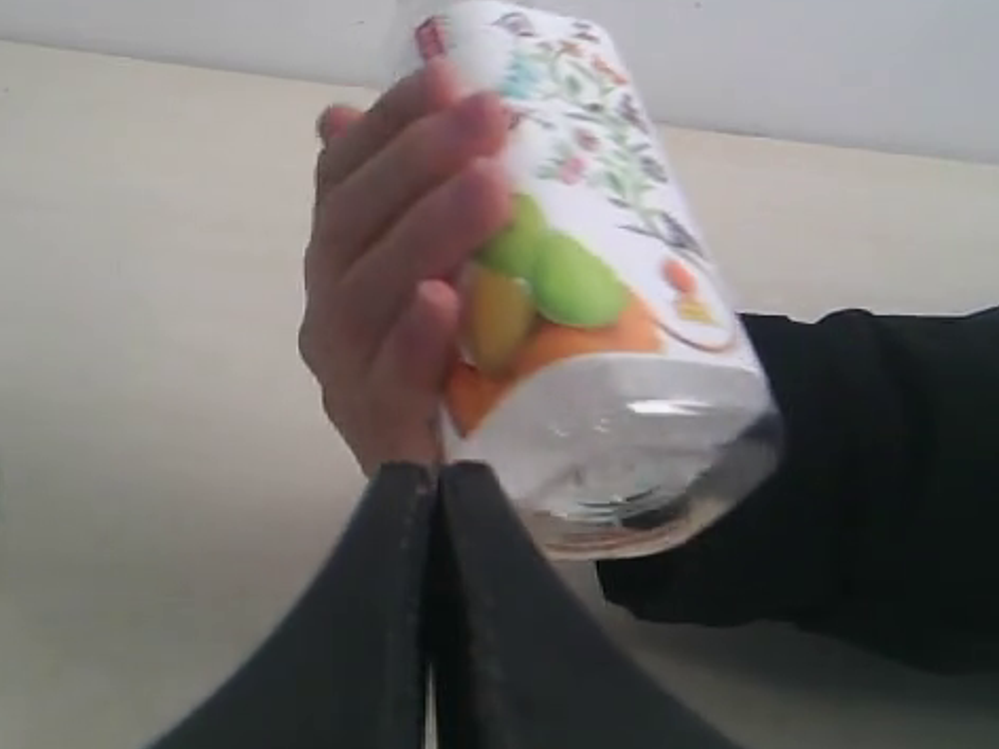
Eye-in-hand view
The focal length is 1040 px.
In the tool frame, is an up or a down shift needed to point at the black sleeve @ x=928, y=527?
down
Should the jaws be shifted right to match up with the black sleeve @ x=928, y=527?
yes
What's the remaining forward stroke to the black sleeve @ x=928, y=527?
about 0.127 meters
